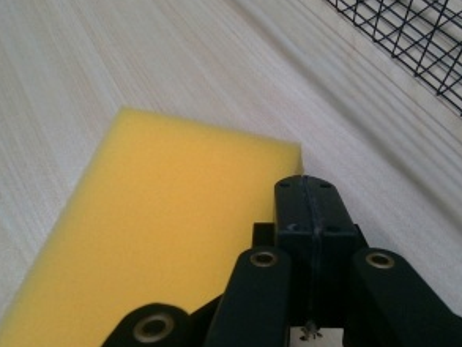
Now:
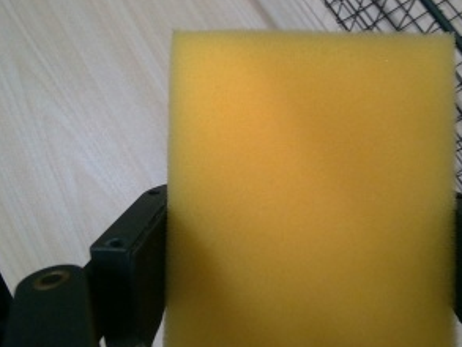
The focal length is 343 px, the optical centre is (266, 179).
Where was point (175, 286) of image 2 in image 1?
out of view
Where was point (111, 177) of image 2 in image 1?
[27, 221]
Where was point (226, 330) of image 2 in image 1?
out of view
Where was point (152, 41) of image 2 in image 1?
[105, 53]
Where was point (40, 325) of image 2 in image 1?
on the gripper
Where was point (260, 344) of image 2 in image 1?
out of view
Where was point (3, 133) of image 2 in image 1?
out of view
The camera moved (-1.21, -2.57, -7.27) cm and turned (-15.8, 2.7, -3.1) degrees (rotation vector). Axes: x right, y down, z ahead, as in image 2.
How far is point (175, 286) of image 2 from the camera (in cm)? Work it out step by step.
In image 1: out of view, so can't triangulate
Depth by eye: about 7.9 cm
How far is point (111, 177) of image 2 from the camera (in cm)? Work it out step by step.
In image 1: (27, 221)
Lens distortion: small
Without the rotation = (27, 221) rotated by (15.8, -2.7, 3.1) degrees = (0, 111)
Parallax in x = 0 - 111 = -111 px
Pixels from centre = 0 - 266 = -266 px
Depth = (focal length * move right - pixels from centre * move ahead) / parallax = (343 * (-1.21) - (-266) * (-7.27)) / (-111) = (-415.03 - 1933.82) / (-111) = -2348.85 / (-111) = 21.2 cm
